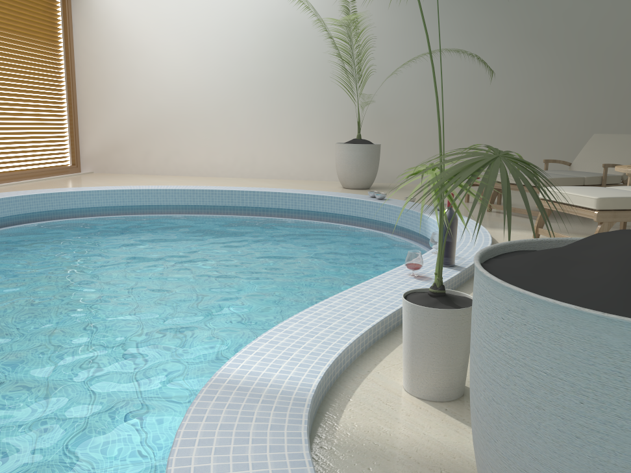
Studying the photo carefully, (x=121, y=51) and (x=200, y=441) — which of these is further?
(x=121, y=51)

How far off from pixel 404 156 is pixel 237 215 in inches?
125

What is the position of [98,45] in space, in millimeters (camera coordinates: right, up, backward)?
(-3589, 3164, -9521)

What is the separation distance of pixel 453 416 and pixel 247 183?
7.26 m

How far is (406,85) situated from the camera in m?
8.96

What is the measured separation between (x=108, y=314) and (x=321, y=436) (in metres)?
2.20

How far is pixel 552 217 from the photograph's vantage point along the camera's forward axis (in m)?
6.04

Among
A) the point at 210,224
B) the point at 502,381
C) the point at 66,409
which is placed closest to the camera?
the point at 502,381

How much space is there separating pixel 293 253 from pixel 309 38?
5008 mm

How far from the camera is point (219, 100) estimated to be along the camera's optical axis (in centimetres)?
941

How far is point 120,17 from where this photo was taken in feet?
30.8

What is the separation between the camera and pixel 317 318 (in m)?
2.45

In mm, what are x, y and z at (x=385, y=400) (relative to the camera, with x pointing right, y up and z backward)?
(233, -543, -1899)

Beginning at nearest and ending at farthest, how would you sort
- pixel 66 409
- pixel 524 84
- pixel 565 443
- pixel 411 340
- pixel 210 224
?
pixel 565 443, pixel 411 340, pixel 66 409, pixel 210 224, pixel 524 84

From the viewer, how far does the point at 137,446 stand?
2.06 meters

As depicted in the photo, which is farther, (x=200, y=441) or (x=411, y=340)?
(x=411, y=340)

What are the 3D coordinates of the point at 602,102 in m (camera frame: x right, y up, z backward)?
(4.28, 2.00, -8.62)

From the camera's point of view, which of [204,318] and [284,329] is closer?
[284,329]

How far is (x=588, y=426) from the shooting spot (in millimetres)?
816

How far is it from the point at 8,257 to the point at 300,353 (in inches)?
147

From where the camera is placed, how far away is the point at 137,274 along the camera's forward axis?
4.40m

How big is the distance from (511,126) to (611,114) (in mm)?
1437

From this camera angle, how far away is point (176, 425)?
2205mm
